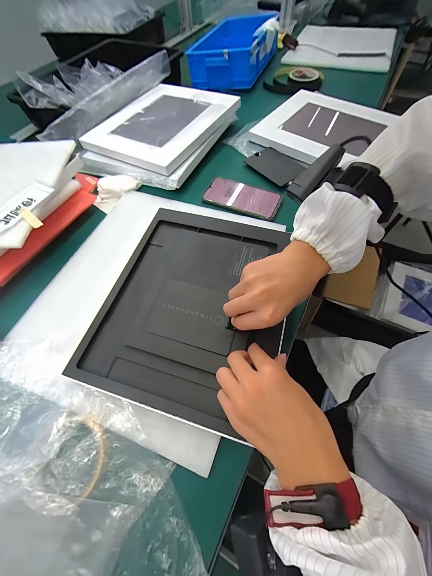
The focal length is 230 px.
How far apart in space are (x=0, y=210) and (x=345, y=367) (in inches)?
24.94

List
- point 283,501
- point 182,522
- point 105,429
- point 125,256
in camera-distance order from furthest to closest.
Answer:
point 125,256 → point 105,429 → point 182,522 → point 283,501

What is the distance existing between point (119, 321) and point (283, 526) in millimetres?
267

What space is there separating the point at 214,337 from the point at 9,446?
0.248m

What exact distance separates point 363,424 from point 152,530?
287 millimetres

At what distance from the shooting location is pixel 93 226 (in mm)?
442

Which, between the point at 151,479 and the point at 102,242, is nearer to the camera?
the point at 151,479

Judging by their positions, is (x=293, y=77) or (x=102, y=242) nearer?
(x=102, y=242)

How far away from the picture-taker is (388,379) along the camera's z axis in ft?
0.977

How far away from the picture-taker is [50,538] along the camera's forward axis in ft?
0.719

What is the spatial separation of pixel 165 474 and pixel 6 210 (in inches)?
16.48

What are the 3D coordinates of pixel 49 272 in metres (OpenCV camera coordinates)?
(-0.310, -0.029, 0.422)

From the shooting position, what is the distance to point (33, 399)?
0.904 ft

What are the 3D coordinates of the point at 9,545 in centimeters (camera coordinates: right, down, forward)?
(-19.9, 24.7, 21.7)

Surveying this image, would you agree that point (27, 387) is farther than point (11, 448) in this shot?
Yes

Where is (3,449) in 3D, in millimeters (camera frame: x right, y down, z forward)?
(-225, 171, 239)

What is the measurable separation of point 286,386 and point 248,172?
1.445ft

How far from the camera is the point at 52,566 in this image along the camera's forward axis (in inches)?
8.43

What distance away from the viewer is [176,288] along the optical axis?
1.069 feet

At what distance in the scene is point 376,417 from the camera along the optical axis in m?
0.296

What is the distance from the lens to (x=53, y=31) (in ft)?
2.749

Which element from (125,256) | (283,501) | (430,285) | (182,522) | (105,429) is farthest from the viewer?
(430,285)

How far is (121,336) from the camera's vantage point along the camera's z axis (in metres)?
0.301
